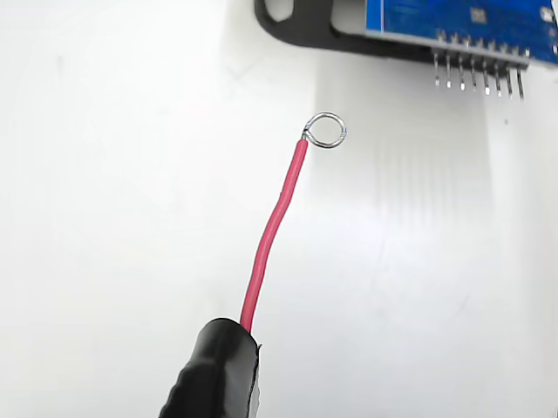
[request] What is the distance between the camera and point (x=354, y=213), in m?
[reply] It's about 0.271 meters away.
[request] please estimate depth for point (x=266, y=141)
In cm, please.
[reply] 28.5 centimeters, roughly.
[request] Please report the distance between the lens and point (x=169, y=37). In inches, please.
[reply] Roughly 12.3 inches.
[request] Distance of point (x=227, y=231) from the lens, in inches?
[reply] Roughly 10.5 inches from the viewpoint.
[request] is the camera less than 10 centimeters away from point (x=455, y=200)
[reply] no
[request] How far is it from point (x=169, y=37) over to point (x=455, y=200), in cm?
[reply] Best guess: 17.4 centimeters.
